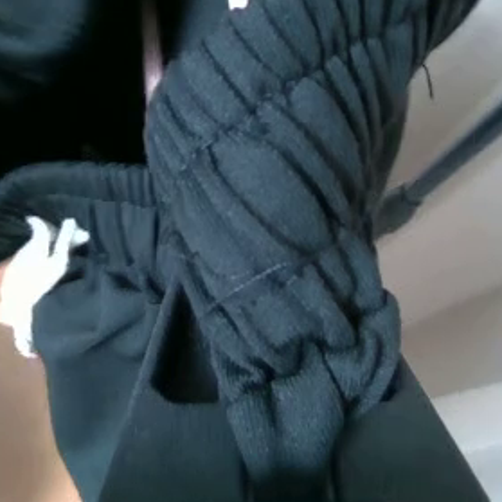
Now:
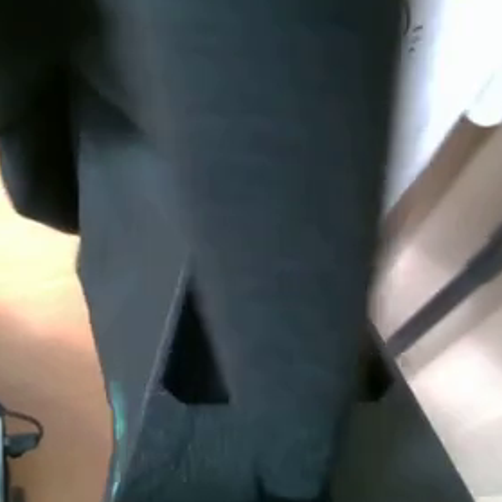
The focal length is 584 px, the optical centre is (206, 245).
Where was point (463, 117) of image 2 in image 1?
hidden
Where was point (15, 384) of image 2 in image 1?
out of view
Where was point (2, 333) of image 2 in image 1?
out of view
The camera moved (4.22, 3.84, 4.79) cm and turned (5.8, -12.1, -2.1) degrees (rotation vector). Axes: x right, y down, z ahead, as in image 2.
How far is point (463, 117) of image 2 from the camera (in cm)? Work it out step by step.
In image 1: hidden, so can't triangulate
Depth ≈ 74.7 cm
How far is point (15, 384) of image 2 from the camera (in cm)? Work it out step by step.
In image 1: out of view, so can't triangulate
Depth ≈ 108.9 cm
